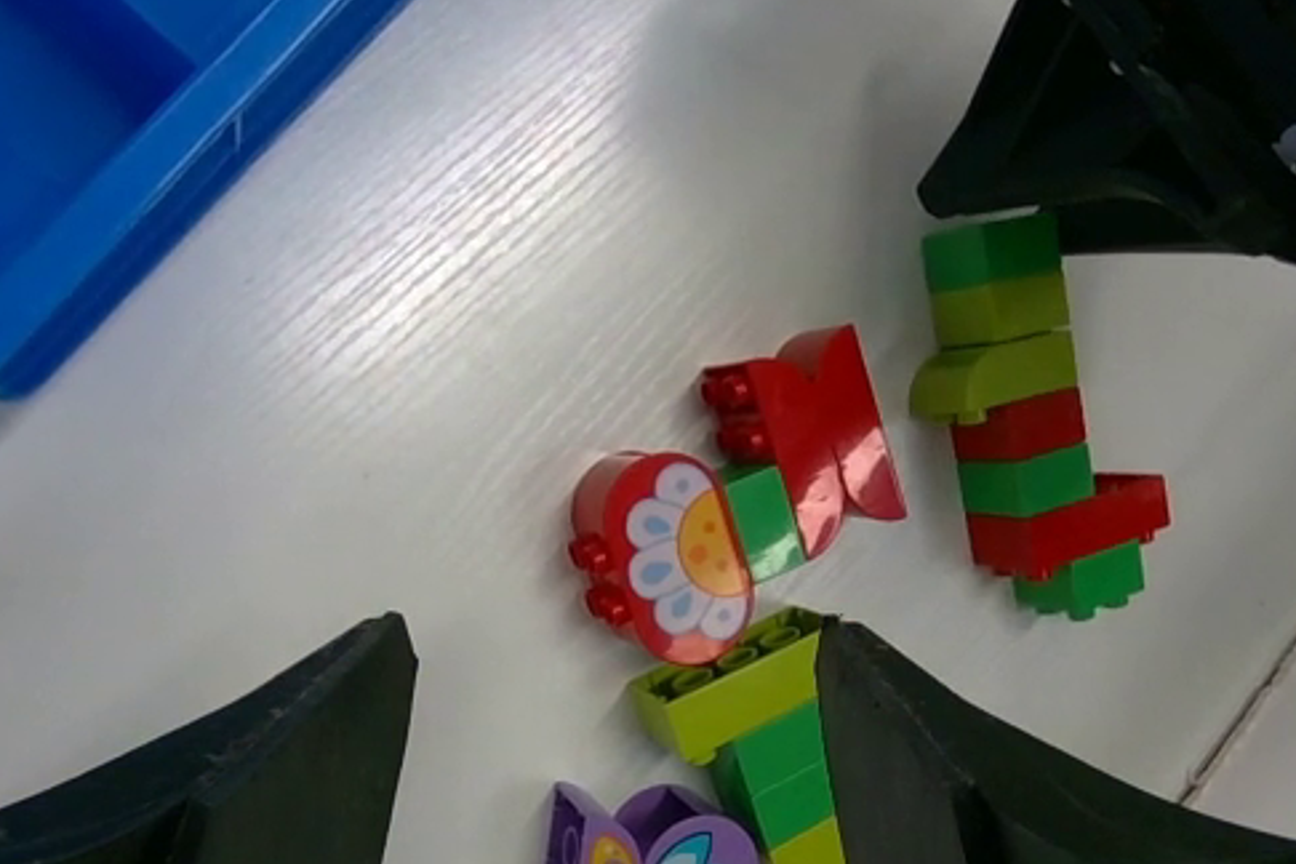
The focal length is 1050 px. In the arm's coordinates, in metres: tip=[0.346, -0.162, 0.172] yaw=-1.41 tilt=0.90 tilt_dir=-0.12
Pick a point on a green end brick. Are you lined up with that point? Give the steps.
Green end brick: pixel (972, 257)
Going straight down, the gripper lands at: (442, 570)
Error right in the image ≈ 0.170 m
Error up in the image ≈ 0.099 m
Image right, in the arm's axes = (cos(yaw), sin(yaw)) = (cos(-1.41), sin(-1.41)) = (0.160, -0.987)
Image up, in the arm's axes = (-sin(yaw), cos(yaw)) = (0.987, 0.160)
Move = error right × image right + error up × image up = 0.170 × (0.160, -0.987) + 0.099 × (0.987, 0.160) = (0.125, -0.152) m
Target = tip + move = (0.346, -0.162) + (0.125, -0.152) = (0.471, -0.314) m
Distance to move = √(0.125² + (-0.152)²) = 0.197 m
Lined up (within 0.02 m)? 0.197 ≥ 0.02, so no
